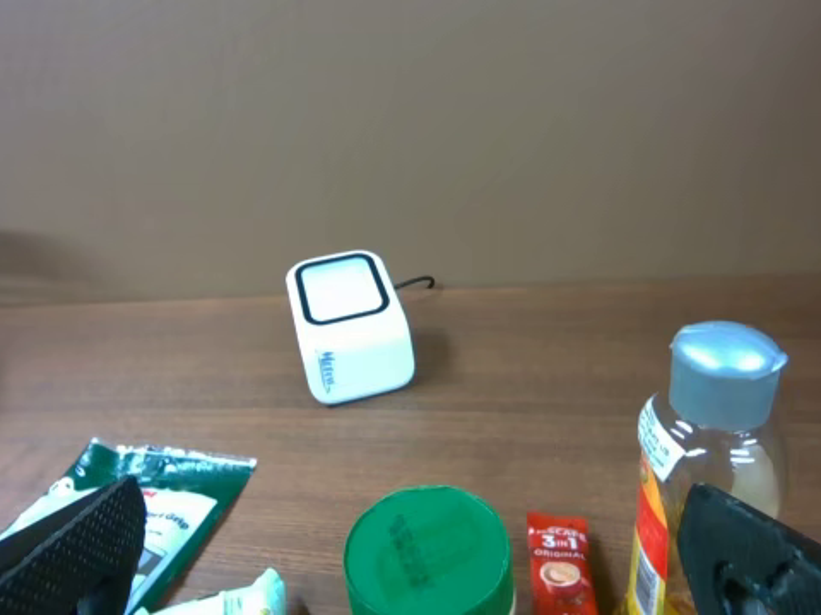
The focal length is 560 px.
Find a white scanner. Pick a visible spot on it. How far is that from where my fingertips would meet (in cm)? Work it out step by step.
Where the fingertips would meet: pixel (410, 509), depth ≈ 9.5 cm
White scanner: pixel (342, 298), depth ≈ 46.7 cm
Forward = object depth - fingertip depth = 46.7 - 9.5 = 37.2 cm
Right of the fingertips ≈ -5.8 cm
Down from the fingertips ≈ -4.2 cm
Total distance = √(forward² + right² + down²) = √(37.2² + (-5.8)² + (-4.2)²) = 37.9 cm
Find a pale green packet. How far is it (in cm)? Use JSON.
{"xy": [190, 480], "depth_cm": 38.3}
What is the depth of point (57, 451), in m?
0.439
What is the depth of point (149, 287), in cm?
71.3
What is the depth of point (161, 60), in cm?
57.9
